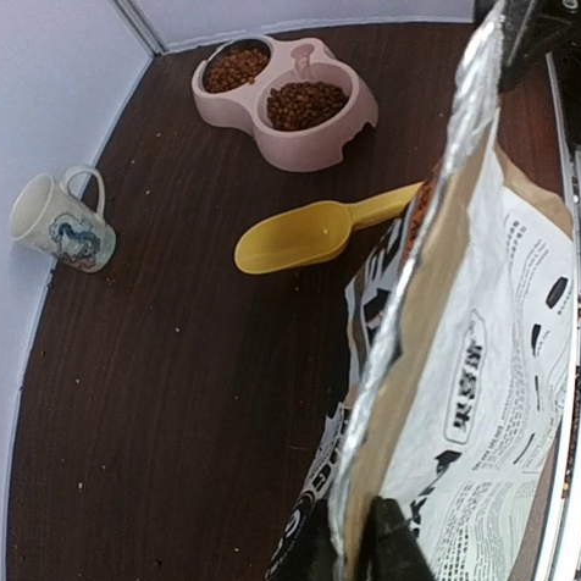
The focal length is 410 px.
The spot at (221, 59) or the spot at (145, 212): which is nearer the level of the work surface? The spot at (145, 212) is lower.
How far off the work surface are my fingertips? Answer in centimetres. I'd estimate 27.9cm.
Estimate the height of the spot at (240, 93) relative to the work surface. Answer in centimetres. It's 5.2cm up.
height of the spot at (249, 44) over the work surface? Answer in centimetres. Its height is 4.6cm.
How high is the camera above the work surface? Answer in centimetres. It's 38.1cm up.
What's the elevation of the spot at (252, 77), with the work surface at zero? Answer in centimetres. Its height is 4.7cm.
